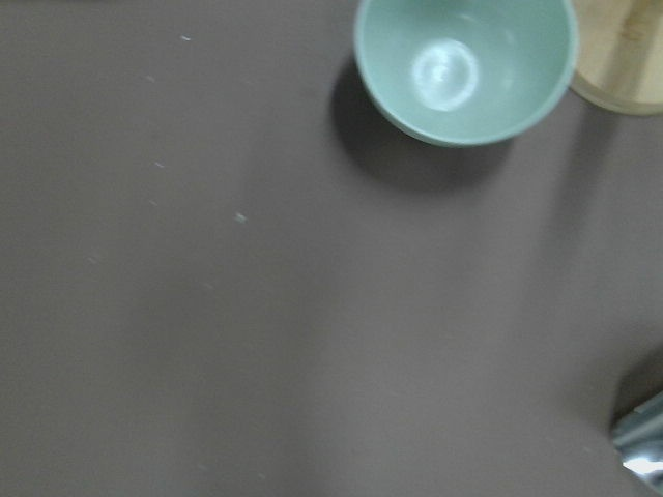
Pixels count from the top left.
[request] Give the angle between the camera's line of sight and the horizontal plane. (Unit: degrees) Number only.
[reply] 85
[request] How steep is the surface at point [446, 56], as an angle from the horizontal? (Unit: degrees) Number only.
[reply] 1
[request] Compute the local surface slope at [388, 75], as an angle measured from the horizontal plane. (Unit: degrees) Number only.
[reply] 37
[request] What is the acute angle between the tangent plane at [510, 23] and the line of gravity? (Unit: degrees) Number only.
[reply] 60
